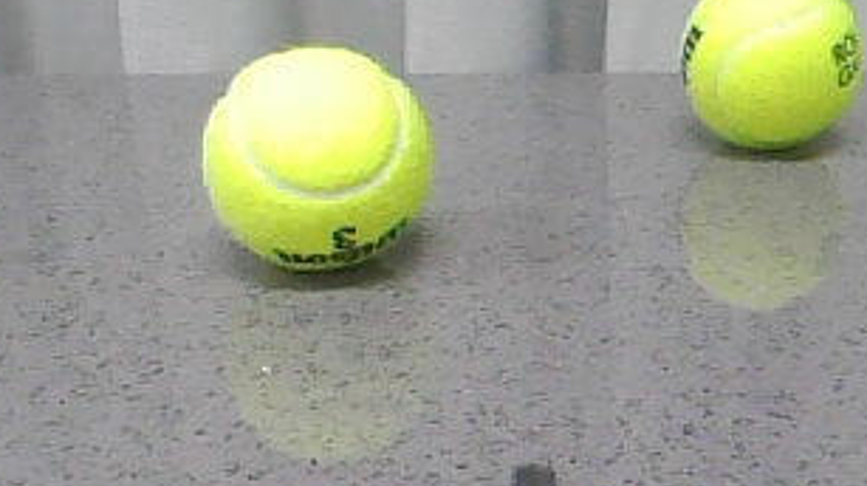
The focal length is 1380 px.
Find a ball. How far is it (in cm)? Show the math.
Position in the image: (314, 153)
Edges: (201, 159), (433, 159)
Size in pixels = 433 - 201 = 232 px
Real size ≈ 7.0 cm
Distance = focal length · real size / size in pixels = 1380 · 7.0 / 232 = 41.6 cm
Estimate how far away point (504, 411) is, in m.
0.350
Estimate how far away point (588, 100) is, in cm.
62.8
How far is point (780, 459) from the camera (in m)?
0.322
